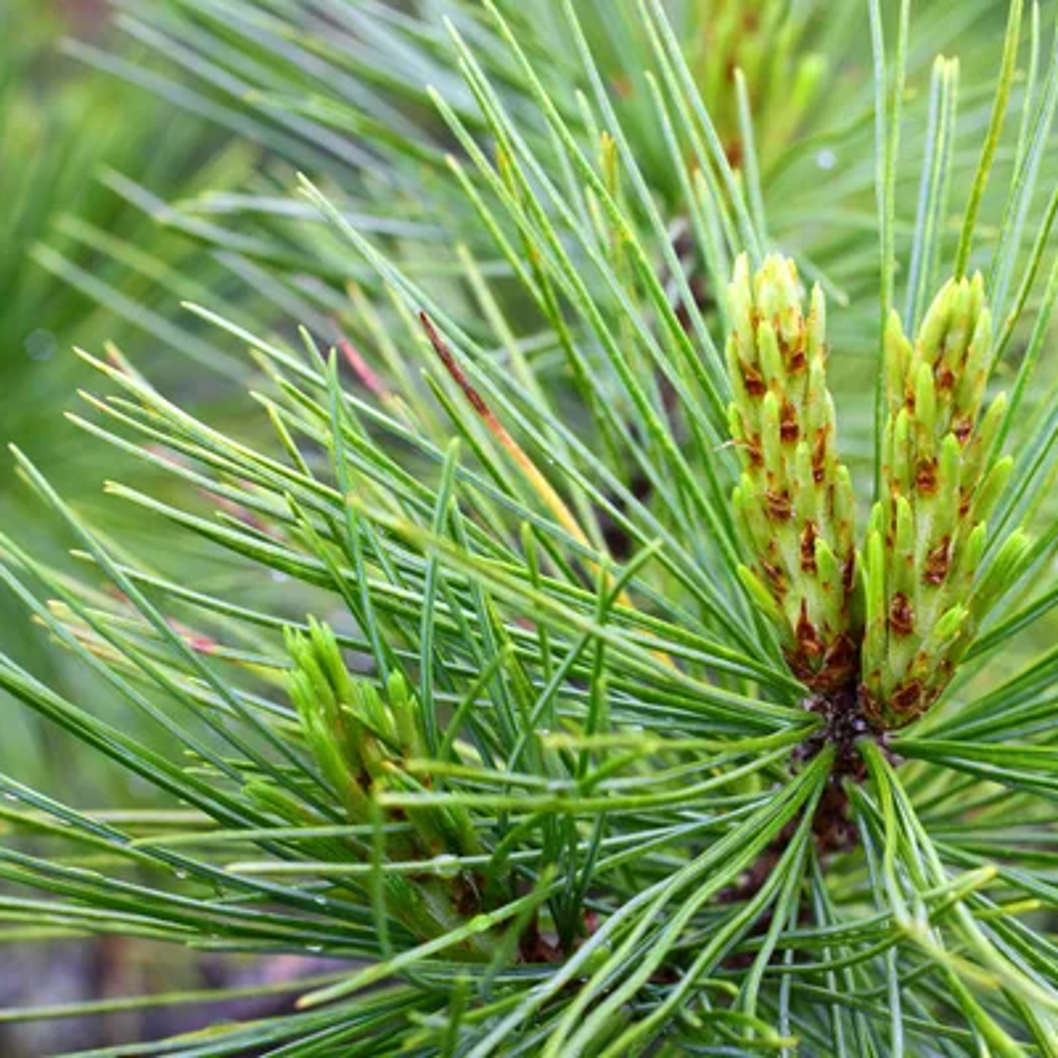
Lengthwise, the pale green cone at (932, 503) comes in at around 4 centimetres.
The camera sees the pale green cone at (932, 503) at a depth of 22 centimetres.
